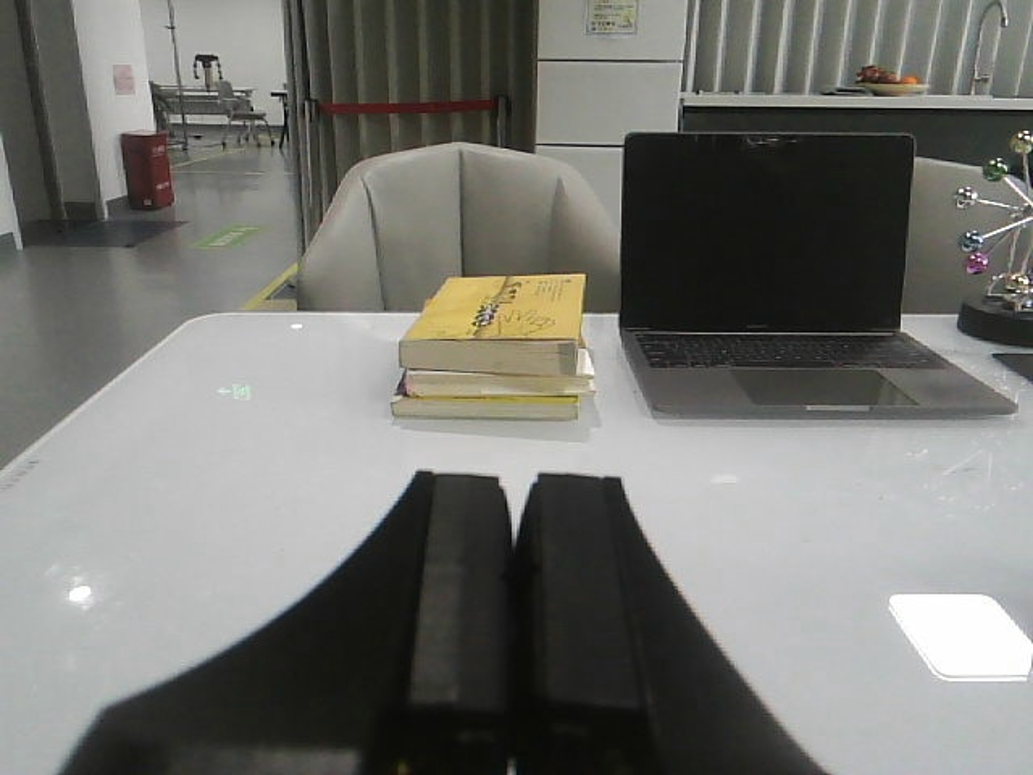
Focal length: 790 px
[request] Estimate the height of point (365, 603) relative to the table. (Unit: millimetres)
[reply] 217 mm
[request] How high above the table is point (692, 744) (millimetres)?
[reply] 217 mm
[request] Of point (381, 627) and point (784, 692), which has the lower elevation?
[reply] point (784, 692)
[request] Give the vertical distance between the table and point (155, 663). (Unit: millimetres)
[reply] 0 mm
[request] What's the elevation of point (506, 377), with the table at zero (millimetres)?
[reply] 34 mm
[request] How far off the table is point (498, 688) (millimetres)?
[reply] 216 mm
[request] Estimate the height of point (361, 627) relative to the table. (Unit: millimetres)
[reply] 218 mm
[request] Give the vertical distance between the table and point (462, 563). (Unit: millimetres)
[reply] 215 mm
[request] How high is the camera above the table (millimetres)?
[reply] 270 mm
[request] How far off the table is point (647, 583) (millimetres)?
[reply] 215 mm
